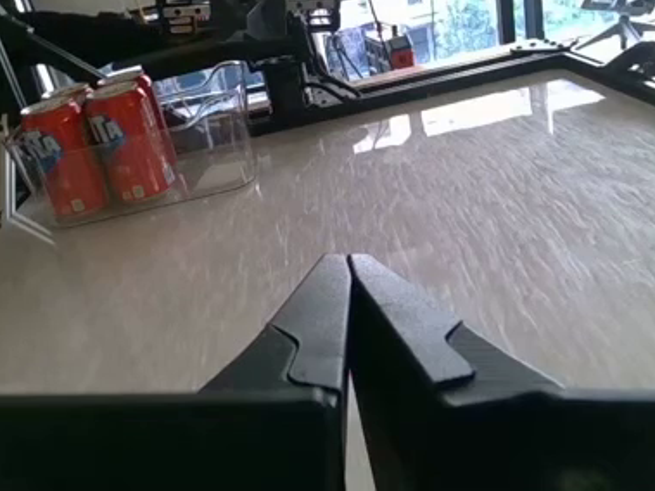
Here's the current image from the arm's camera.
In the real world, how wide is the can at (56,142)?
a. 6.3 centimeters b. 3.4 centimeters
a
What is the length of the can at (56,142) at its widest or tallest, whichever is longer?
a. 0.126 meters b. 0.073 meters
a
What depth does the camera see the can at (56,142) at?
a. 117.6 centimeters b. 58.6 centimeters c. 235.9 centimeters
b
